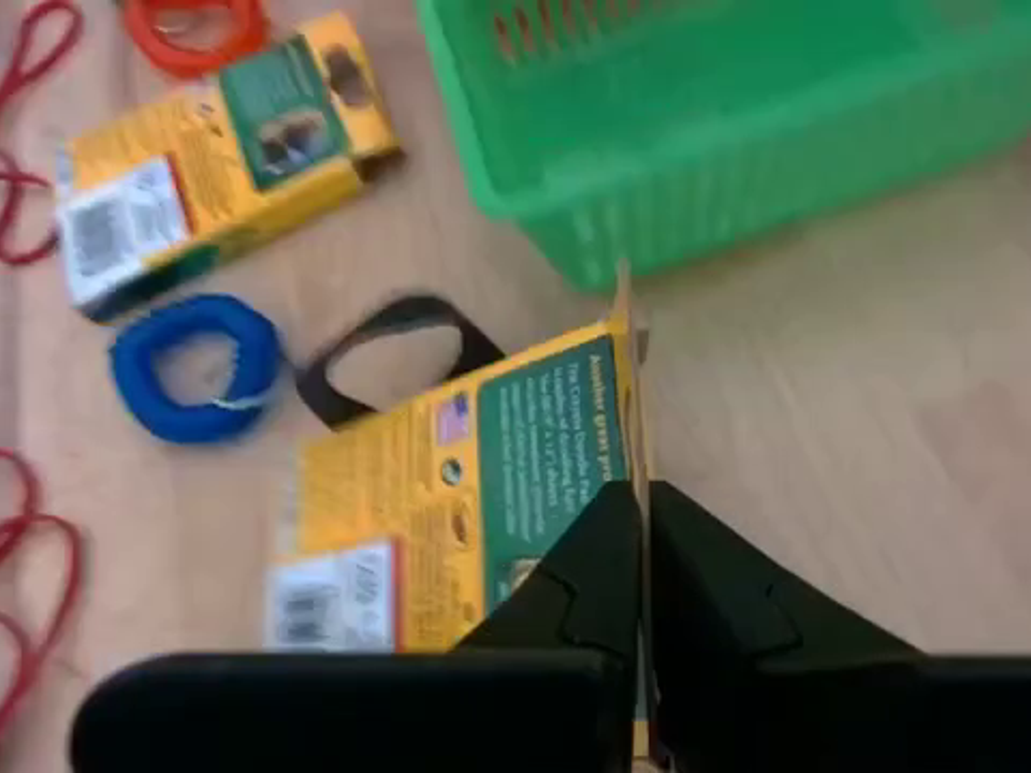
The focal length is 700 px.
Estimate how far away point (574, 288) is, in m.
0.195
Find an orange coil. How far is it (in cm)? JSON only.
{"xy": [187, 63], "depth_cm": 25.5}
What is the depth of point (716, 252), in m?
0.192
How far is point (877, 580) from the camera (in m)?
0.156
